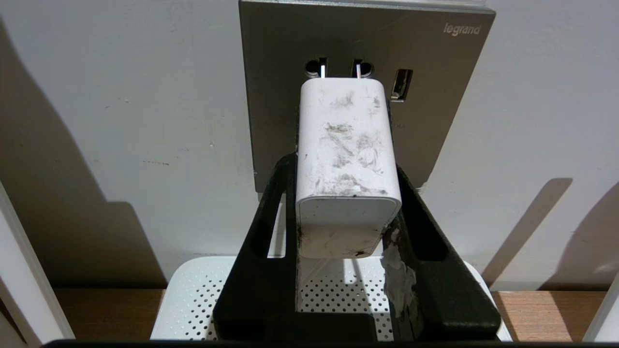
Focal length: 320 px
What's the spatial distance between the spot at pixel (371,289) and the spot at pixel (125,178)? Use inches.

6.1 inches

Relative to the camera, is the spot at pixel (541,52) nearer than the spot at pixel (283,292)? Write 1 for yes and 0 for no.

0

which of the spot at pixel (125,178) and the spot at pixel (28,230) does the camera see from farther away

The spot at pixel (28,230)

Give an estimate of the distance between the spot at pixel (28,230) and the spot at pixel (272,79). Use inches.

7.5 inches

the depth at the spot at pixel (272,79)? Use inches.

4.7 inches

